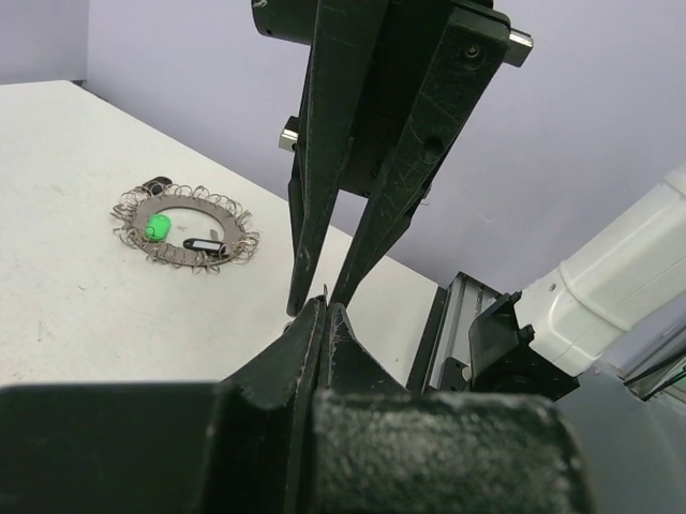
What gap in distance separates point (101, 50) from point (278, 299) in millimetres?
579

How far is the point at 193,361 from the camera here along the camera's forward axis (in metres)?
0.37

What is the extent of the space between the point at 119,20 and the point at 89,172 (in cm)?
32.1

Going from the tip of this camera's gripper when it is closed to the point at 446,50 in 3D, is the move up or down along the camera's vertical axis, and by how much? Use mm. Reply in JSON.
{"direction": "up", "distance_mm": 83}

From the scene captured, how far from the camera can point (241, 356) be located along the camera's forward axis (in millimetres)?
393

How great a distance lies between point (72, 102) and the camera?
2.124ft

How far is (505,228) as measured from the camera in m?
0.61

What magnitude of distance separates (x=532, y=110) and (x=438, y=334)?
30.7cm

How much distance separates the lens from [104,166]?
0.55 m

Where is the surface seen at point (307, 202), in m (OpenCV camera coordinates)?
(-0.013, -0.022, 0.158)

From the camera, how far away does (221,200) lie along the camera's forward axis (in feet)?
1.91

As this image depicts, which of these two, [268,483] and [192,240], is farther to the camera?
[192,240]

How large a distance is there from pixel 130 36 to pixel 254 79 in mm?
234

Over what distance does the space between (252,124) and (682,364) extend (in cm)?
70.9

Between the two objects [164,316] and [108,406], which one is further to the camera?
[164,316]

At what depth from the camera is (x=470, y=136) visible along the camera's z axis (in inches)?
22.40

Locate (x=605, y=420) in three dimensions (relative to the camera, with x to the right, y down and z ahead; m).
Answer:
(0.329, 0.197, 0.518)

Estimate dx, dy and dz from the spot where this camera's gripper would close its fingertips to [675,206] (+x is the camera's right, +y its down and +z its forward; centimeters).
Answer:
(21.0, -5.1, 10.6)

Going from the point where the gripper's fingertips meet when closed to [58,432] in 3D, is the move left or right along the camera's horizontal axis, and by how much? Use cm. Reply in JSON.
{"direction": "left", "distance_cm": 1.6}

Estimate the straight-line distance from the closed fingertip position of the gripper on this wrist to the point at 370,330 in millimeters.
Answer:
347

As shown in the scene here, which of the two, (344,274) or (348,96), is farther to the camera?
(344,274)

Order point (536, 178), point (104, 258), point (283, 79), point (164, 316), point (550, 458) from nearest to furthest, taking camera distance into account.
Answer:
point (550, 458), point (164, 316), point (104, 258), point (536, 178), point (283, 79)

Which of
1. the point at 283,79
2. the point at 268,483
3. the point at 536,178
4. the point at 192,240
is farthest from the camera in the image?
the point at 283,79

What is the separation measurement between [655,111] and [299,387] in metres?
0.58

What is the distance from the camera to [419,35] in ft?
0.46

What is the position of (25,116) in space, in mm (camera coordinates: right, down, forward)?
(-432, -200, 570)

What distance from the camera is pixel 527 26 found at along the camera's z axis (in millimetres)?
489
